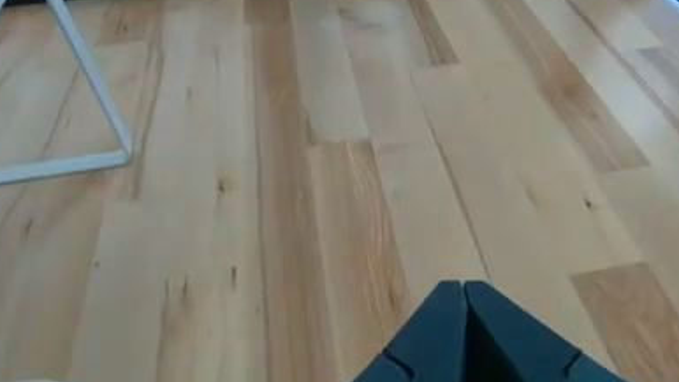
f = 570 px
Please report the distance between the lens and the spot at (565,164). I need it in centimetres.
Depth: 37.4 cm.
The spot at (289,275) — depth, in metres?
Roughly 0.331 m from the viewpoint.
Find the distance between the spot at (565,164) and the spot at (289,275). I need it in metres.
The distance is about 0.198 m.
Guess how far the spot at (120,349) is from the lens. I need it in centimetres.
30.9 cm, roughly.
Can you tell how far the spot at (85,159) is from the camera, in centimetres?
42.8 cm.
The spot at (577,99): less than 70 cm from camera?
Yes
